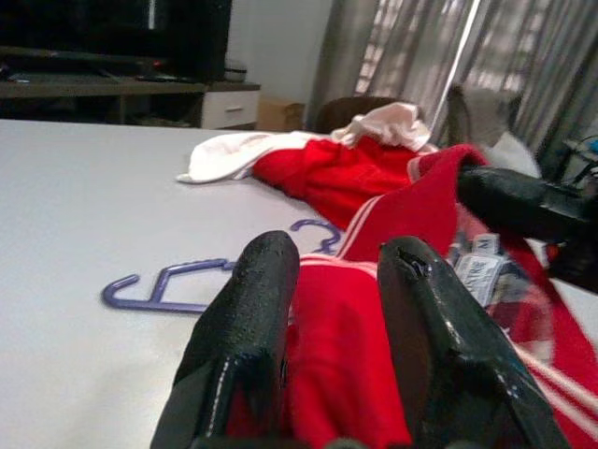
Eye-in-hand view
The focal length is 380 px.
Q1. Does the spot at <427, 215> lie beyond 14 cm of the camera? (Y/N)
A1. Y

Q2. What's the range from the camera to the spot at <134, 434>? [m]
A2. around 0.180 m

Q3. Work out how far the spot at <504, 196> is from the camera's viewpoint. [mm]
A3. around 211 mm

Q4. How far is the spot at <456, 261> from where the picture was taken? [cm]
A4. around 19.9 cm

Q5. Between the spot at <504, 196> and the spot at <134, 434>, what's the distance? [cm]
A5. around 22.8 cm

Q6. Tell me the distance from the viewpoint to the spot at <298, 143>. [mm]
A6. around 552 mm

